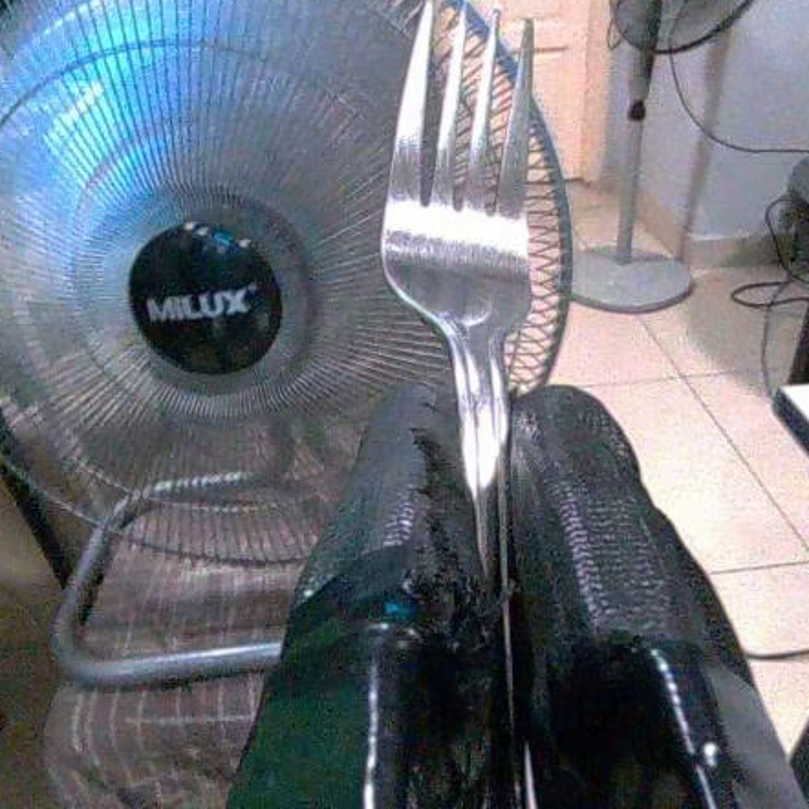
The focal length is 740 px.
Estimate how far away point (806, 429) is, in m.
0.355
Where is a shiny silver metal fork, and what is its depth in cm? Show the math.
Pixel: (453, 249)
Edge pixels: (397, 293), (529, 294)
Apparent size = sqrt((529 - 397)^2 + (294 - 293)^2) = 132 px
Real size: about 2.2 cm
Distance = focal length * real size / apparent size = 740 * 2.2 / 132 = 12.3 cm
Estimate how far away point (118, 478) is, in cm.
45.0
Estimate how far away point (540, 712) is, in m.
0.061
